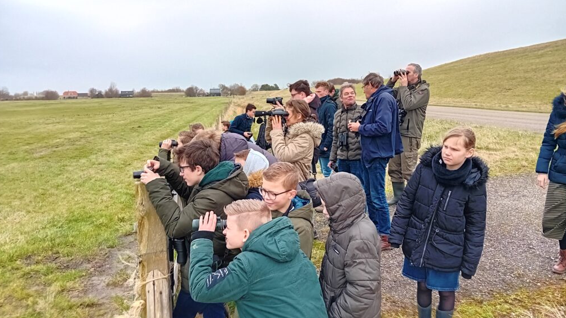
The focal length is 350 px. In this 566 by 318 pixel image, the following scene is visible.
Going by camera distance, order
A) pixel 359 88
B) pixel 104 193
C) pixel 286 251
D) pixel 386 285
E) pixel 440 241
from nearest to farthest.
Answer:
1. pixel 286 251
2. pixel 440 241
3. pixel 386 285
4. pixel 104 193
5. pixel 359 88

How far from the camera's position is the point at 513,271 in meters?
3.91

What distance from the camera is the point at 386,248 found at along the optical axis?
4458 millimetres

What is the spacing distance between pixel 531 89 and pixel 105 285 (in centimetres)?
4336

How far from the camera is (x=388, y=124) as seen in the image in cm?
419

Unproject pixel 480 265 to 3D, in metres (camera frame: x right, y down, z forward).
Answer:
(2.27, 1.23, 4.06)

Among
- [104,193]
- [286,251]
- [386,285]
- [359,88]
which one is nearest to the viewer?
[286,251]

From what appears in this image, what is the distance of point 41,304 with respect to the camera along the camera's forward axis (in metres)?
4.02

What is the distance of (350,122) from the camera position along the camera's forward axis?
4.48m

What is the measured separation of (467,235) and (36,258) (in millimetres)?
5660

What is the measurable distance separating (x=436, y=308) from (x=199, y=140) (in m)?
2.38

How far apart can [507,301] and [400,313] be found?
1042 millimetres

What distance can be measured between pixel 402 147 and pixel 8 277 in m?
5.52

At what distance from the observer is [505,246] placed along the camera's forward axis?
4515mm

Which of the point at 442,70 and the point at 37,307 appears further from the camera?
the point at 442,70

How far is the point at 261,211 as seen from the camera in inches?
79.9

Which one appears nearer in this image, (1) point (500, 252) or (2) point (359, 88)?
(1) point (500, 252)

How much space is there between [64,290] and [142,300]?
254 centimetres

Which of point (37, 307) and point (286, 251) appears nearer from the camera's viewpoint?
point (286, 251)

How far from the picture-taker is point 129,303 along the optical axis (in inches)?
150

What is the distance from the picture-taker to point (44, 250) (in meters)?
5.40

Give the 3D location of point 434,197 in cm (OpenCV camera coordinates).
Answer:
(116, 30, 271)

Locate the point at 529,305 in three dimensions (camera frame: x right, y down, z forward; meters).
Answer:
(2.27, 1.35, 3.25)
